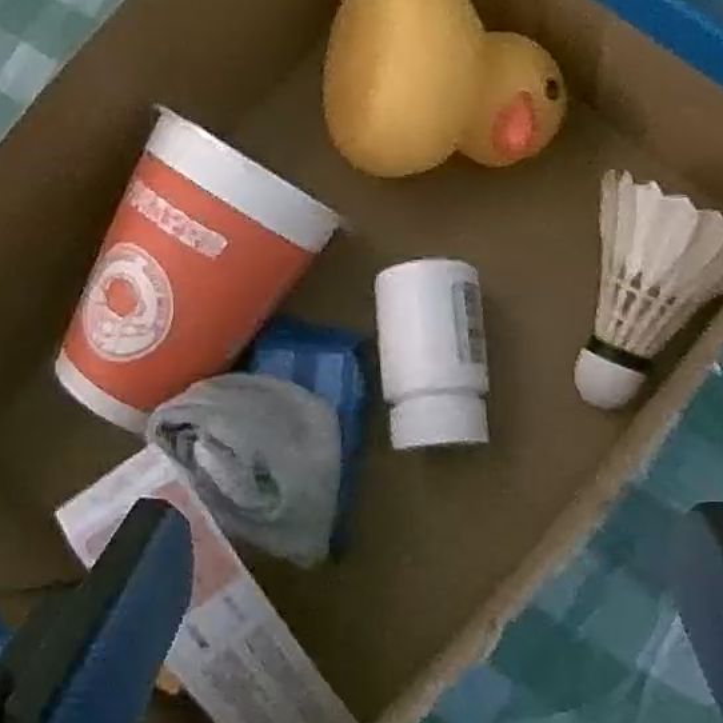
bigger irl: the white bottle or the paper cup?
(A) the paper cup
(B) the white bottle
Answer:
(A)
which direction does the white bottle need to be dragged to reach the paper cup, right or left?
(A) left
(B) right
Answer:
(A)
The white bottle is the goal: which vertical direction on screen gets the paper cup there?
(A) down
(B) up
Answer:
(A)
